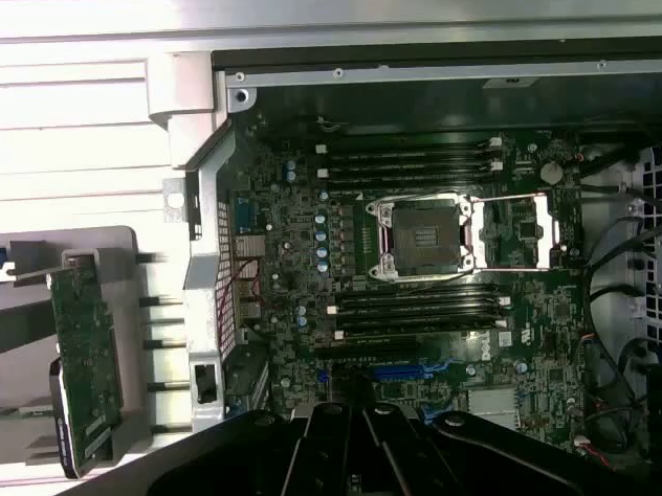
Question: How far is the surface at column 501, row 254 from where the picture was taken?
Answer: around 36.3 centimeters

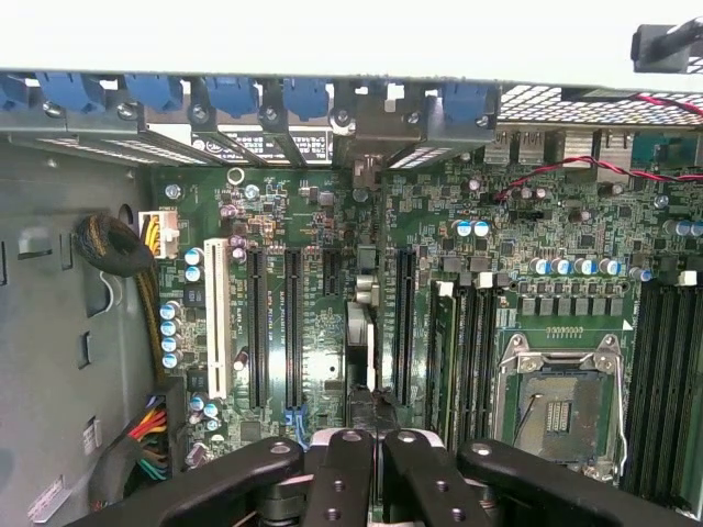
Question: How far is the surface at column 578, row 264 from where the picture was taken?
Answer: around 24.1 centimeters

